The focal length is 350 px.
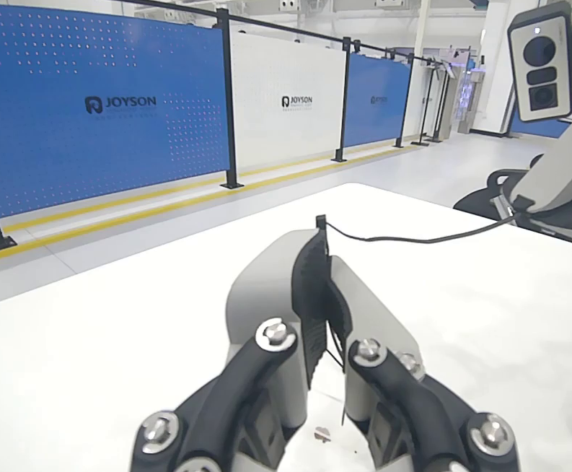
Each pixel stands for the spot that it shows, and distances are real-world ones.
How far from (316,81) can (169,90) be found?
53.26 inches

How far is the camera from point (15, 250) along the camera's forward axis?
1.727 metres

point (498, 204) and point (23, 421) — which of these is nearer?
point (23, 421)

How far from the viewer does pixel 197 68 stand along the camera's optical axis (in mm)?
2225

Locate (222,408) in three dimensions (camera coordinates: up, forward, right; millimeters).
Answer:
(-38, 75, -14)

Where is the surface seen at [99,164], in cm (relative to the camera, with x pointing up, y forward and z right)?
(38.7, 198.1, -101.8)

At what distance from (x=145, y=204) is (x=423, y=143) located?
3.765 m

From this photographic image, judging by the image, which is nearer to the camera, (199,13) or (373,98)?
(199,13)

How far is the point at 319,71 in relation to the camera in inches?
117.47

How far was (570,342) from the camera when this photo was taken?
32.0cm

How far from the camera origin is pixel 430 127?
15.821 ft

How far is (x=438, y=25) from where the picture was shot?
613.0 centimetres

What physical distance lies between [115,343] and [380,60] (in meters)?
3.918

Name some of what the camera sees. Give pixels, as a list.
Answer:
- zip tie (399, 239)

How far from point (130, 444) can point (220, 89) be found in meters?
2.450

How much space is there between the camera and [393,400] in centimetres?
7.6

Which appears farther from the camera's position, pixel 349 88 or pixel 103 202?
pixel 349 88

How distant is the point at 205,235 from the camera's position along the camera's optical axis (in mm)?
537
